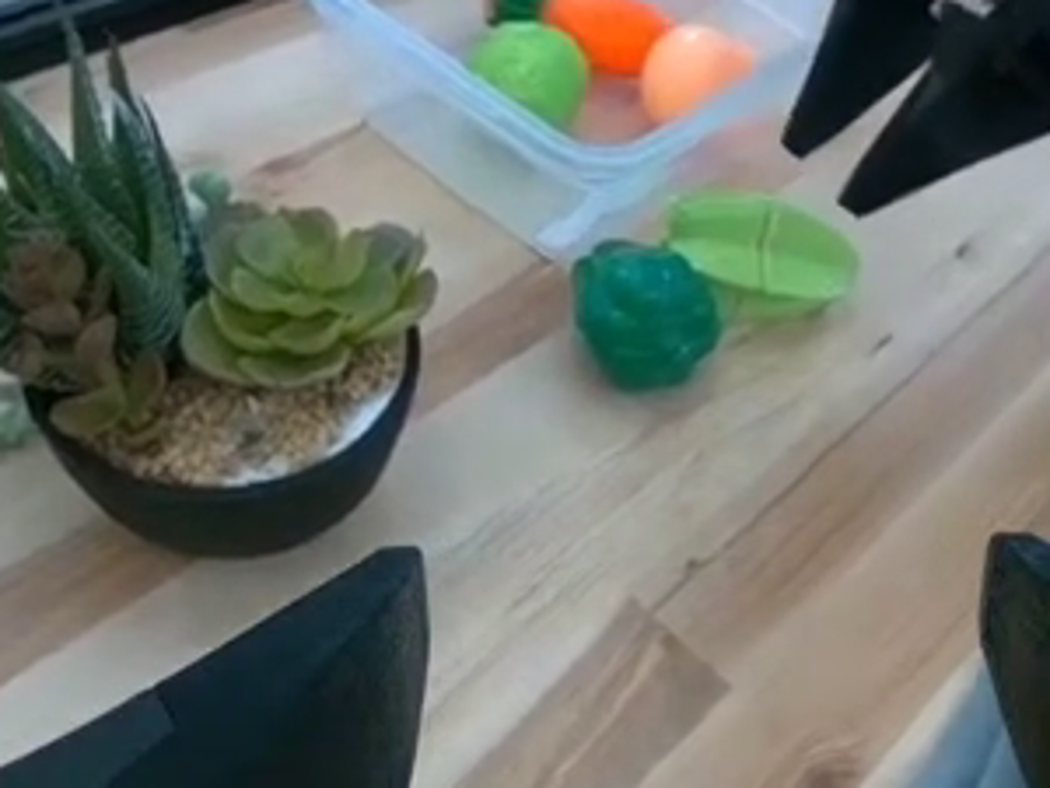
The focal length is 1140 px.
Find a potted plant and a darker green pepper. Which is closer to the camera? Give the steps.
Potted plant: pixel (201, 330), depth ≈ 28.5 cm
Darker green pepper: pixel (649, 323), depth ≈ 37.2 cm
Compare the depths: 28.5 < 37.2
Answer: potted plant
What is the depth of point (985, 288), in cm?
46.6
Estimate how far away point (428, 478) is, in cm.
35.8
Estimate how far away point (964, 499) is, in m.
0.392
